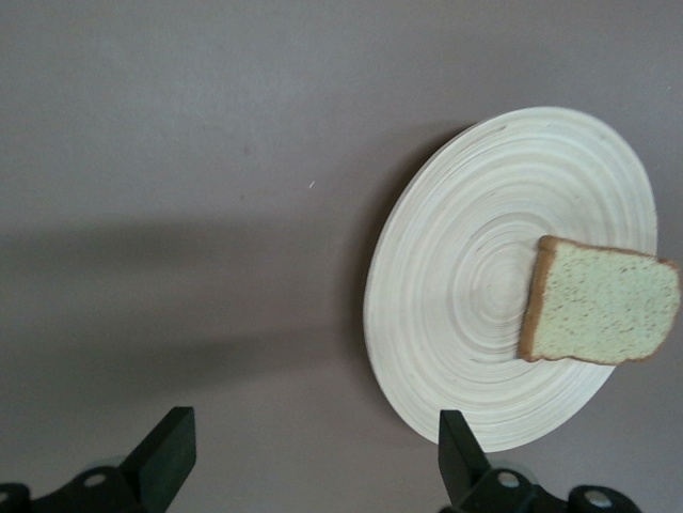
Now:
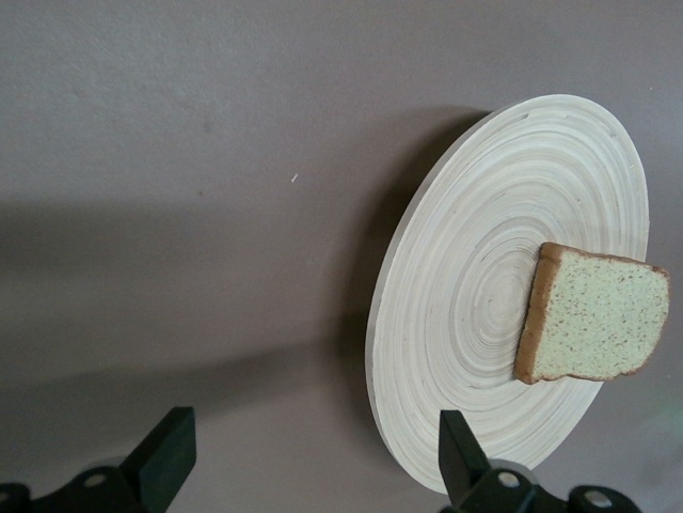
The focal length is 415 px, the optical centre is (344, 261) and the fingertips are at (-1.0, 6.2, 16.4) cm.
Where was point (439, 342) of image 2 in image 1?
[437, 318]
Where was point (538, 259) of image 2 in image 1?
[538, 250]
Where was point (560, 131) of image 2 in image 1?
[546, 138]
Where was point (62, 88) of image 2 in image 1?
[153, 132]
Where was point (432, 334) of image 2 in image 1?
[430, 310]
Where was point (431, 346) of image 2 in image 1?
[430, 321]
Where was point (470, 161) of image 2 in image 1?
[451, 167]
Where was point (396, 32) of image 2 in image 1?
[394, 67]
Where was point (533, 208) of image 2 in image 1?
[528, 205]
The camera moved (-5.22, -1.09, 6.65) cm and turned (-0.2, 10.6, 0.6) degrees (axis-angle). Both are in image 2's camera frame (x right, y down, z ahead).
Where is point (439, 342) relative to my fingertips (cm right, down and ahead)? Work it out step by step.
In image 1: (437, 318)
Lens distortion: small
Corrected for the turn = (437, 318) rotated by (0.2, -10.6, -0.6) degrees = (359, 315)
Shift in x = 359 - 439 = -80 px
Pixels from centre = 359 - 344 = 15 px
Depth = (focal length * move right - pixels from centre * move ahead) / shift = (415 * (-5.22) - 15 * 6.65) / (-80) = (-2166.3 - 99.75) / (-80) = -2266.05 / (-80) = 28.3 cm
Right of the camera = (x - centre x) * depth / focal length = (439 - 344) * 28.3 / 415 = 6.5 cm
Down from the camera = (y - centre y) * depth / focal length = (342 - 261) * 28.3 / 415 = 5.5 cm
From the fingertips = (right, down, depth) - fingertips = (6.5, 5.5, 28.3) - (-1.0, 6.2, 16.4) = (7.5, -0.7, 11.9) cm
If I closed now, would that point be between the fingertips? no
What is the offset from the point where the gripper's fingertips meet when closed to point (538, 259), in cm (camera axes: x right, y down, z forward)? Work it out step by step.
In image 1: (538, 250)
Lens distortion: small
Corrected for the turn = (538, 250) rotated by (0.2, -10.6, -0.6) degrees = (451, 248)
Shift in x = 451 - 538 = -87 px
Pixels from centre = 451 - 344 = 107 px
Depth = (focal length * move right - pixels from centre * move ahead) / shift = (415 * (-5.22) - 107 * 6.65) / (-87) = (-2166.3 - 711.55) / (-87) = -2877.85 / (-87) = 33.1 cm
Right of the camera = (x - centre x) * depth / focal length = (538 - 344) * 33.1 / 415 = 15.5 cm
Down from the camera = (y - centre y) * depth / focal length = (259 - 261) * 33.1 / 415 = -0.2 cm
From the fingertips = (right, down, depth) - fingertips = (15.5, -0.2, 33.1) - (-1.0, 6.2, 16.4) = (16.5, -6.4, 16.7) cm
If I closed now, would that point be between the fingertips? no
